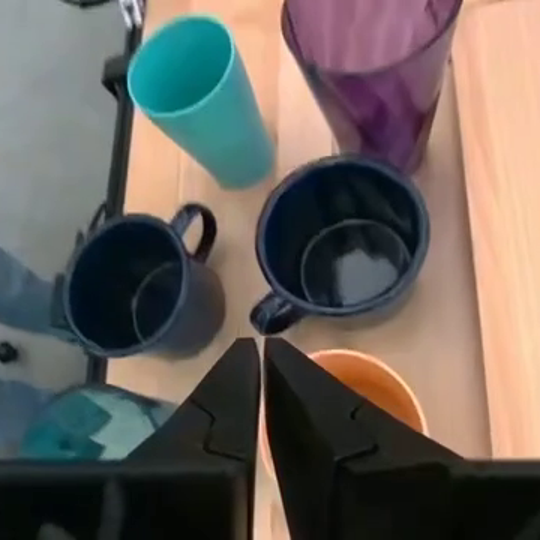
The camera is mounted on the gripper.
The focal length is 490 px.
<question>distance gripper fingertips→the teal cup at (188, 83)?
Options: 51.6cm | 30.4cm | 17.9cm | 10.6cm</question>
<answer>30.4cm</answer>
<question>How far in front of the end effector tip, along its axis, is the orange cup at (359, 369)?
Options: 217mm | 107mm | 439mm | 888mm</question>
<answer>107mm</answer>
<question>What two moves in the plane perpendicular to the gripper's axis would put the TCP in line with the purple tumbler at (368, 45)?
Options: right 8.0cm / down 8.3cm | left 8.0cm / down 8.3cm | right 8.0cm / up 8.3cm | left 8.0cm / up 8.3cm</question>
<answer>right 8.0cm / up 8.3cm</answer>
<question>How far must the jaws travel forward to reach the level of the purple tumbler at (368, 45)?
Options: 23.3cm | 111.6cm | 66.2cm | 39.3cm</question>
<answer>23.3cm</answer>
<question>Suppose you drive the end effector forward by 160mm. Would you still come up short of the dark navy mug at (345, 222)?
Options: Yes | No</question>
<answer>Yes</answer>
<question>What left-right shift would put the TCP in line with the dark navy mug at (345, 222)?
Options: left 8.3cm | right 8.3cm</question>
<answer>right 8.3cm</answer>
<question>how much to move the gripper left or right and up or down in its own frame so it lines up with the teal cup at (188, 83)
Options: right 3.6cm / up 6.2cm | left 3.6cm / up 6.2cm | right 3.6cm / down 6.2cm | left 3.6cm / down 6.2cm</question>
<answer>left 3.6cm / up 6.2cm</answer>
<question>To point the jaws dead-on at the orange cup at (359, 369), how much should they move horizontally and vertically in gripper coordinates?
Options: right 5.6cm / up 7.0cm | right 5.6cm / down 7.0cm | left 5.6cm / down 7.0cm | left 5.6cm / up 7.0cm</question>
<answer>right 5.6cm / down 7.0cm</answer>
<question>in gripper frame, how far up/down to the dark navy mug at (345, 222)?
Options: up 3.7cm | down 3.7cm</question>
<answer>down 3.7cm</answer>
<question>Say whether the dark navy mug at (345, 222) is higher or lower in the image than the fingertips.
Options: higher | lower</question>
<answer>higher</answer>
